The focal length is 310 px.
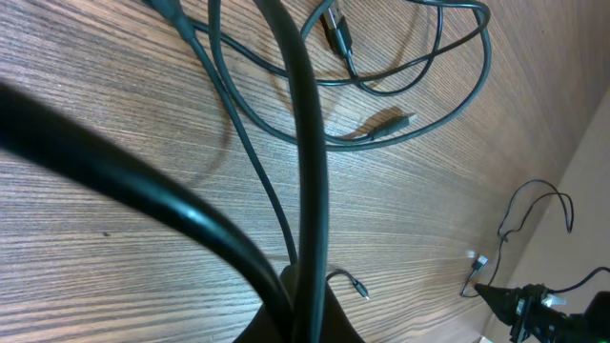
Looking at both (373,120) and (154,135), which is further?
(373,120)

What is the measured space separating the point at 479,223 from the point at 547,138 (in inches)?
9.28

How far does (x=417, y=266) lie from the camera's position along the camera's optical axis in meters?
0.393

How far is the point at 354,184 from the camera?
24.8cm

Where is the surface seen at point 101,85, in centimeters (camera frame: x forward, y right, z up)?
(12.3, -8.2, 3.5)

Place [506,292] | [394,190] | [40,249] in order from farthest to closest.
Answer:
[506,292] > [394,190] > [40,249]

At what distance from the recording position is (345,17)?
187 mm

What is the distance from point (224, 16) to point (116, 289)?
0.475 feet

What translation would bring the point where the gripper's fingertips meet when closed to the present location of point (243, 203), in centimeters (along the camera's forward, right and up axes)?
(9.1, -3.6, 1.5)

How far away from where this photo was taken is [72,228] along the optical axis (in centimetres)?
13.4

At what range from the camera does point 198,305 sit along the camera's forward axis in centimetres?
19.3

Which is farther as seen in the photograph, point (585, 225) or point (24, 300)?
point (585, 225)

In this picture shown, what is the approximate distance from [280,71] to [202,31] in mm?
46

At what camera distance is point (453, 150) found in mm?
339

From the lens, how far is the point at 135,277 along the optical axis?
160 mm

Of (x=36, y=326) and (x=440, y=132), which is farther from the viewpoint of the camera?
(x=440, y=132)

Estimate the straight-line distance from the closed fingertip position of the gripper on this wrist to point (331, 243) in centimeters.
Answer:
16.8

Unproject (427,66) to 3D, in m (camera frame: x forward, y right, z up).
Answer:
(0.253, 0.100, 0.087)

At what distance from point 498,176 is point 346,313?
32.1 centimetres

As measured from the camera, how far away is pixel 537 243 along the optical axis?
792mm

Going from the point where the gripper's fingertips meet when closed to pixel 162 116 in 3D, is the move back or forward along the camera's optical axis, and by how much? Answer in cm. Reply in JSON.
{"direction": "forward", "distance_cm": 4.6}

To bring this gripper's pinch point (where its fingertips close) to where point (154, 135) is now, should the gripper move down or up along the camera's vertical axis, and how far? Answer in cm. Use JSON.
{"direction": "up", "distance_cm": 5.1}

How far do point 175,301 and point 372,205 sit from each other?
172 millimetres

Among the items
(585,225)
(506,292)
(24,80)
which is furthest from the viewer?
(585,225)

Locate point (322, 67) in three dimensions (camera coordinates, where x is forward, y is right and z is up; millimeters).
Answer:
(189, 10, 64)

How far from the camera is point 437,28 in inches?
9.68

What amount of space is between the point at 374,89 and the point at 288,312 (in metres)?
0.193
